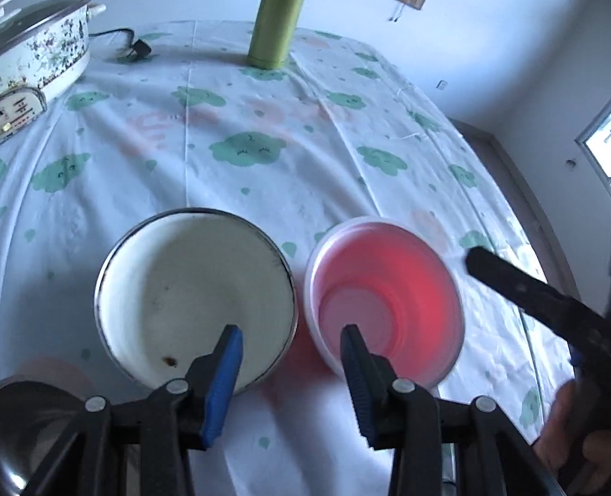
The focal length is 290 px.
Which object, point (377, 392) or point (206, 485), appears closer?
point (377, 392)

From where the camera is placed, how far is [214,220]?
158 millimetres

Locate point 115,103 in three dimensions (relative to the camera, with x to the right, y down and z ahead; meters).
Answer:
(-0.218, -0.174, 0.245)

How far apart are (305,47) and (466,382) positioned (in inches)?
23.43

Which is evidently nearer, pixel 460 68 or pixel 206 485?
pixel 206 485

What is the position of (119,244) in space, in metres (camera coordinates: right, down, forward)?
(-0.100, -0.003, 0.130)

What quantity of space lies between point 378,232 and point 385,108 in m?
0.305

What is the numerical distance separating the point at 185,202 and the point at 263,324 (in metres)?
0.117

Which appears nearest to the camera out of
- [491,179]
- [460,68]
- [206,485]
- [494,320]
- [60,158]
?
[206,485]

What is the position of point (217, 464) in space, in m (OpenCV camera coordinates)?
(-0.051, 0.127, 0.126)

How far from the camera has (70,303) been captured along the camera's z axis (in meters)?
0.142

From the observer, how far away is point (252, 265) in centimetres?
16.4

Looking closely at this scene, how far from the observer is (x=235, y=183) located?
23.5cm

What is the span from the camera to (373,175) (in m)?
0.294

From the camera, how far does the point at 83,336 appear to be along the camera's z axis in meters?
0.136

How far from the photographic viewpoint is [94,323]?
0.143m

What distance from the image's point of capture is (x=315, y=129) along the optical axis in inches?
12.08

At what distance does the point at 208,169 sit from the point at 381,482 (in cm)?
28.7

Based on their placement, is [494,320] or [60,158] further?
[494,320]

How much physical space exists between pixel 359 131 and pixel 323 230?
0.174 m

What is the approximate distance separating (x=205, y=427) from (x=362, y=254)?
15.9 centimetres

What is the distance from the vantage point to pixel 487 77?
6.198 ft

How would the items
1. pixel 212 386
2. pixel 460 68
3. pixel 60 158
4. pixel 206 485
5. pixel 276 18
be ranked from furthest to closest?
pixel 460 68, pixel 276 18, pixel 60 158, pixel 206 485, pixel 212 386
